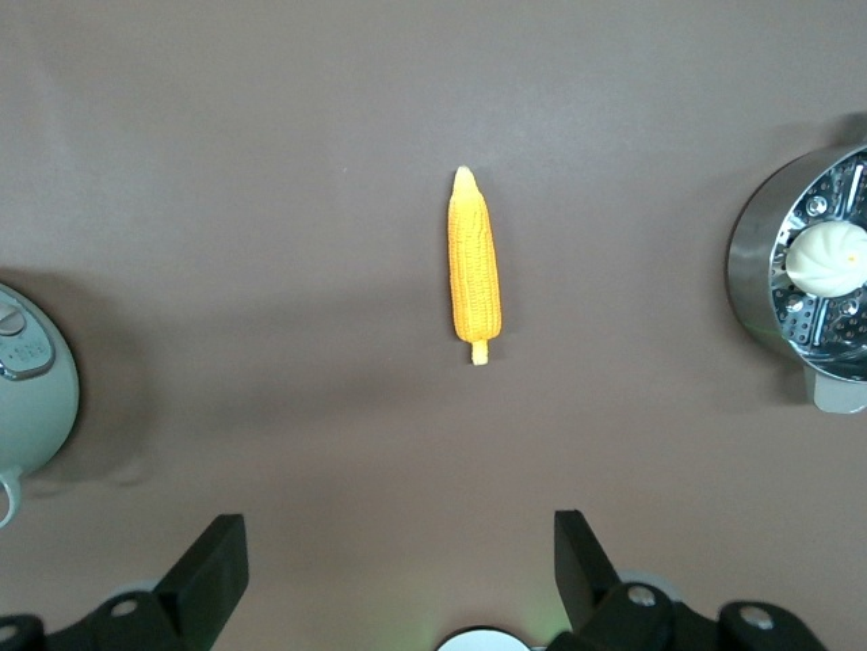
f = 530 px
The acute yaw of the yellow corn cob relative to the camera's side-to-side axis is 83°.
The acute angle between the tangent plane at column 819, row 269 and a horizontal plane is 23°.
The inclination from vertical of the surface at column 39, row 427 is 1°.
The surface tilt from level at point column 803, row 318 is 1°.
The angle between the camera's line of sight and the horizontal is 78°.
